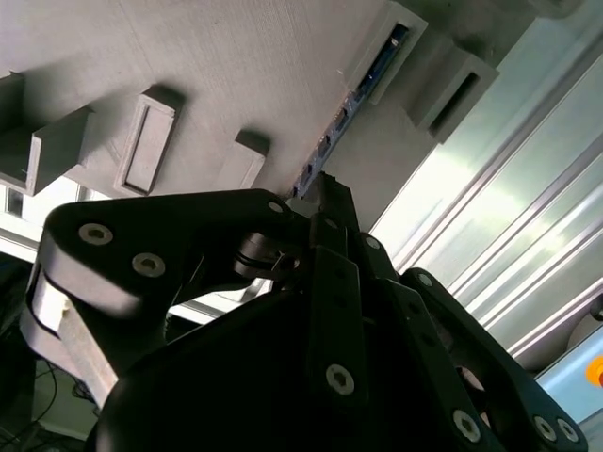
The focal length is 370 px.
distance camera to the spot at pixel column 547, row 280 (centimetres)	24.1
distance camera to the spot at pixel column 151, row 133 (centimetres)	18.2
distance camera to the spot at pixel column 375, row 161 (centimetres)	19.6
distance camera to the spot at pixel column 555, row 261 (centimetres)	23.2
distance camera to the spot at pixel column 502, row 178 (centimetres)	20.3
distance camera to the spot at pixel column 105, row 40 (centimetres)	16.8
